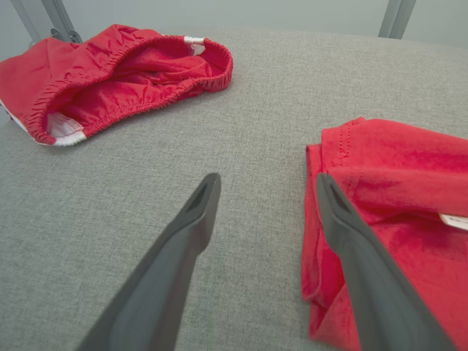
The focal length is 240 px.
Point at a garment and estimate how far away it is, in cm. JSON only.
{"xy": [71, 87], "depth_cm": 19.2}
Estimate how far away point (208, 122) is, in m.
0.209
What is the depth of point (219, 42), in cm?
34.1
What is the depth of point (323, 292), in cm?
11.8
